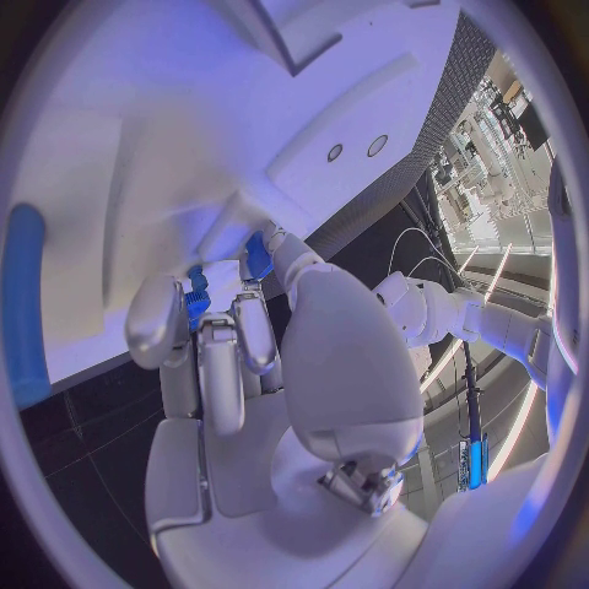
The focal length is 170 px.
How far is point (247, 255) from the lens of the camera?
0.135 m

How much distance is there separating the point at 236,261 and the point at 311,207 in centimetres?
8.8

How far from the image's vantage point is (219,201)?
3.34 inches

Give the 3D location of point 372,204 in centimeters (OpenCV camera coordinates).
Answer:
(16.9, -14.6, 29.3)

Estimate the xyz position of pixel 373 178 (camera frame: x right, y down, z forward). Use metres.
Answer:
(0.105, -0.115, 0.171)

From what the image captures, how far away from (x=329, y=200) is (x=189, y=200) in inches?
5.15

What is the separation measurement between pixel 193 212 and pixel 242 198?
29 mm

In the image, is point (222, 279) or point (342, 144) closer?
point (342, 144)

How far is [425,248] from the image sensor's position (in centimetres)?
53.3

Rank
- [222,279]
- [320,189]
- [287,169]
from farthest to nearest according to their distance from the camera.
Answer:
[222,279], [320,189], [287,169]

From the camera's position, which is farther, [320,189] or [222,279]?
[222,279]

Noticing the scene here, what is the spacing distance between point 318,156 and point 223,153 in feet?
0.186

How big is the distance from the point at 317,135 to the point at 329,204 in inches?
3.74

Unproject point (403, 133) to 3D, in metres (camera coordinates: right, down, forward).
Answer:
(0.106, -0.120, 0.104)

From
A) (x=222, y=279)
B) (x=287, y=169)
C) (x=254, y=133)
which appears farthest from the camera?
(x=222, y=279)

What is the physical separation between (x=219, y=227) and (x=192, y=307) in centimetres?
8.5

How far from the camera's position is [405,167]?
20.8 cm

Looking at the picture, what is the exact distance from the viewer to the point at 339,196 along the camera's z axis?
165mm

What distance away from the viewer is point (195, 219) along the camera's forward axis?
83mm

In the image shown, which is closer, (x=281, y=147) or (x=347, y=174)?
(x=281, y=147)

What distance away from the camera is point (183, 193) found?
6.4 centimetres

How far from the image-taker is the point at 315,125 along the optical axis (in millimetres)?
71

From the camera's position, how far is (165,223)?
7.0cm
